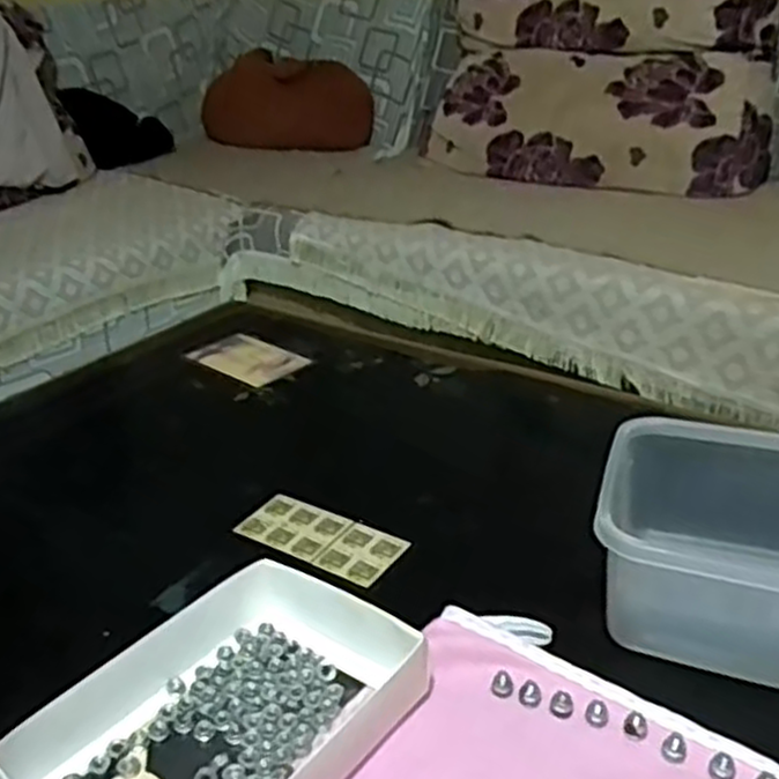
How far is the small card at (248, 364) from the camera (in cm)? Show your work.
Edges: (185, 354), (311, 361)
Real span ≈ 13.8 cm
Apparent span = √((311 − 185)² + (361 − 354)²) = 126 px
Focal length ≈ 850 px
Depth = focal length × real span / apparent span = 850 × 13.8 / 126 = 93.1 cm
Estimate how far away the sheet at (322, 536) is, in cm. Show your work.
Edges: (252, 513), (391, 566)
Real span ≈ 11.3 cm
Apparent span = √((391 − 252)² + (566 − 513)²) = 149 px
Depth = focal length × real span / apparent span = 850 × 11.3 / 149 = 64.5 cm
